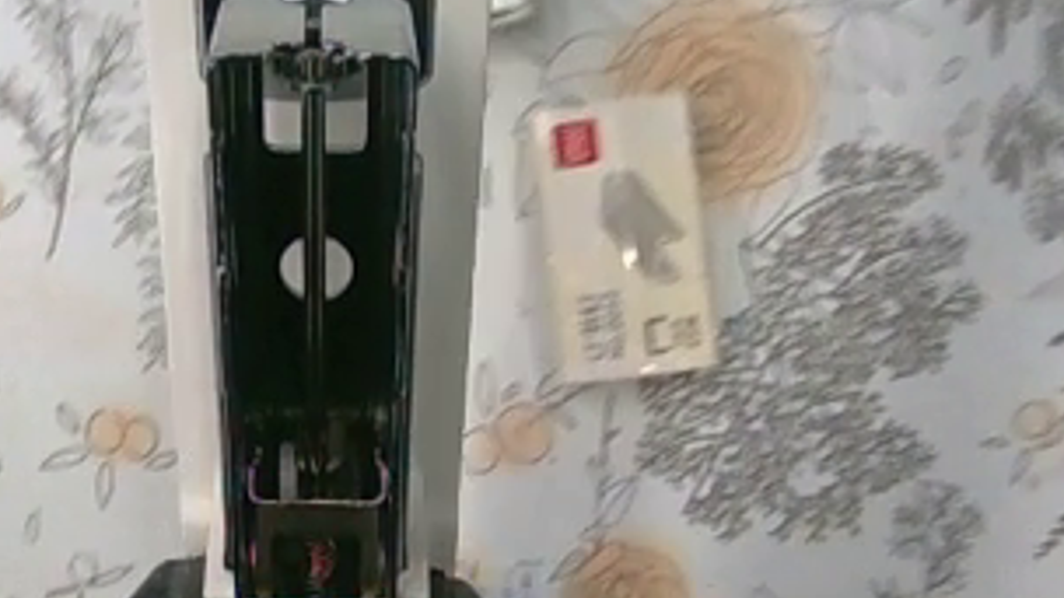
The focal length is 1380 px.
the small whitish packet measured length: 2.1 inches
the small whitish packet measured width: 1.2 inches
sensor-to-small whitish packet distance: 10.4 inches
